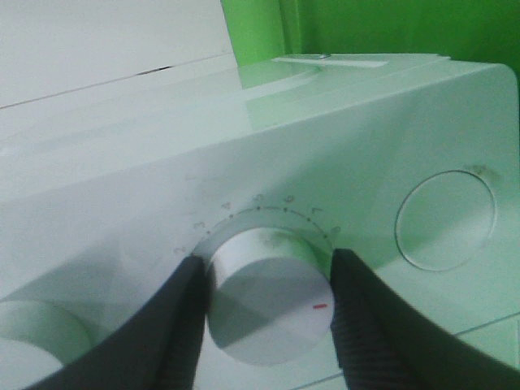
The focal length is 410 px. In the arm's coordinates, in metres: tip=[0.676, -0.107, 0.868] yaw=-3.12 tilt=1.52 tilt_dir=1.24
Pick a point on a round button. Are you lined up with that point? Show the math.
Round button: at (445, 219)
Spot straight below the gripper: (260, 285)
Offset right in the image ≈ -0.010 m (as if seen from straight overhead; perspective puts the point's pixel right of the landing spot)
Offset up in the image ≈ -0.009 m (as if seen from straight overhead; perspective puts the point's pixel above the landing spot)
Image right, in the arm's axes = (cos(yaw), sin(yaw)) = (cos(-3.12), sin(-3.12)) = (-1.000, -0.022)
Image up, in the arm's axes = (-sin(yaw), cos(yaw)) = (0.022, -1.000)
Move = offset right × image right + offset up × image up = -0.010 × (-1.000, -0.022) + (-0.009) × (0.022, -1.000) = (0.010, 0.009) m
Goal = tip + move = (0.676, -0.107) + (0.010, 0.009) = (0.686, -0.098) m
Distance to move = √(0.010² + 0.009²) = 0.013 m
Lined up (within 0.02 m)? 0.013 < 0.02, so yes
